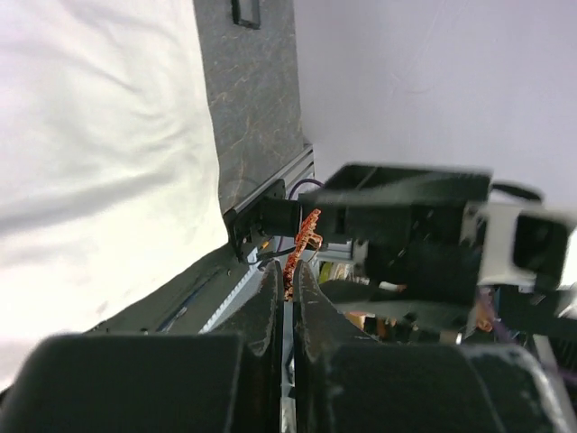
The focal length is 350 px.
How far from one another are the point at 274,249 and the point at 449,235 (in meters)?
0.457

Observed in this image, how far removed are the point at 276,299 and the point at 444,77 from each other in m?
0.714

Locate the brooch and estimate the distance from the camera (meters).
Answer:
(301, 248), 0.146 meters

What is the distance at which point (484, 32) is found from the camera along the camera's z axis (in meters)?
0.620

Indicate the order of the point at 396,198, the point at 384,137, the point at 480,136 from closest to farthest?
the point at 396,198, the point at 480,136, the point at 384,137

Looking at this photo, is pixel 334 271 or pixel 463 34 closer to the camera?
pixel 463 34

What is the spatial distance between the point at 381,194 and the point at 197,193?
0.272m

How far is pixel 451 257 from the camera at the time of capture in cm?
24.7

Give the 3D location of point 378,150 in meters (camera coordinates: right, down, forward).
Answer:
(0.189, -0.152, 0.788)

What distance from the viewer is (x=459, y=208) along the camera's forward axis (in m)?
0.240

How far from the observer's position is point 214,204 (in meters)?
0.465

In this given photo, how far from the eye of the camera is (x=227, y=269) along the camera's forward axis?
1.690ft

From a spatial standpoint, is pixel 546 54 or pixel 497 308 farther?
pixel 497 308

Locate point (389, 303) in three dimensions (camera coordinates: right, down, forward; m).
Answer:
(0.065, 0.058, 0.238)

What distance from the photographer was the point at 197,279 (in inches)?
17.76

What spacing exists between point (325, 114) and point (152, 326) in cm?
58.3

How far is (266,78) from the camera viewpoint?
591 millimetres

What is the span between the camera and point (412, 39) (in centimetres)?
66.7
